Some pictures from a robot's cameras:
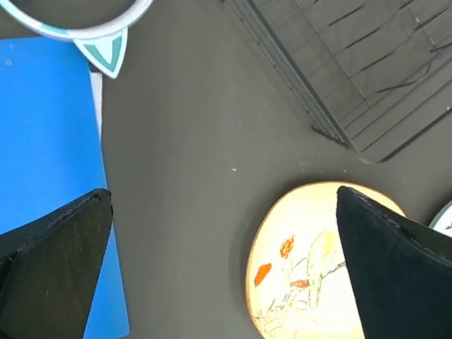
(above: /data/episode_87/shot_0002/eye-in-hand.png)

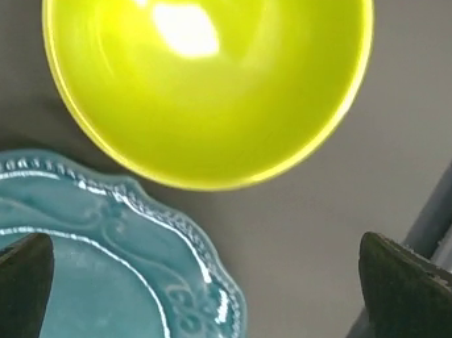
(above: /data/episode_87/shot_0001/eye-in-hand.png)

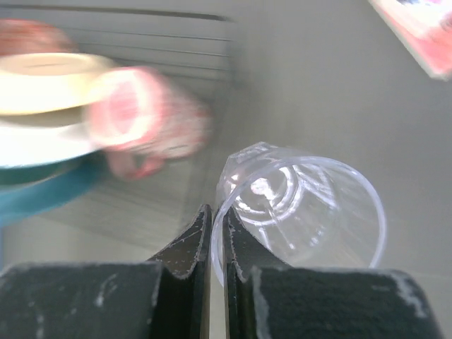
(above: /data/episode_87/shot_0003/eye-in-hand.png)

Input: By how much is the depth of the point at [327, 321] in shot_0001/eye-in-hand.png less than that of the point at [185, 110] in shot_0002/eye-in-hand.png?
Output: 13.1cm
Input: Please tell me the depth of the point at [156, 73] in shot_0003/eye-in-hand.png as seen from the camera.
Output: 45.2cm
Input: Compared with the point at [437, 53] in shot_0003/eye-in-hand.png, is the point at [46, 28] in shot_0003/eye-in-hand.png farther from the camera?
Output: yes
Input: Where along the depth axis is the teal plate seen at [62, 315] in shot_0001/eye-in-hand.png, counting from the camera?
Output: 23.4cm
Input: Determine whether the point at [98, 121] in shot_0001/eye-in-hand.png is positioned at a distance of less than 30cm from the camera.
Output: yes
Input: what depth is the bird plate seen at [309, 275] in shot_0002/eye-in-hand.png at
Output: 44.0cm
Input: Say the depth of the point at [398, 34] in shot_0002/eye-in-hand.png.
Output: 45.3cm
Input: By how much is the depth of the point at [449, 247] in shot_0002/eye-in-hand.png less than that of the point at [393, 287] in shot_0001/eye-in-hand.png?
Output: 3.5cm
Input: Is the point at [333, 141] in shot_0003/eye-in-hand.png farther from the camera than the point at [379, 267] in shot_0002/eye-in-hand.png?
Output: yes
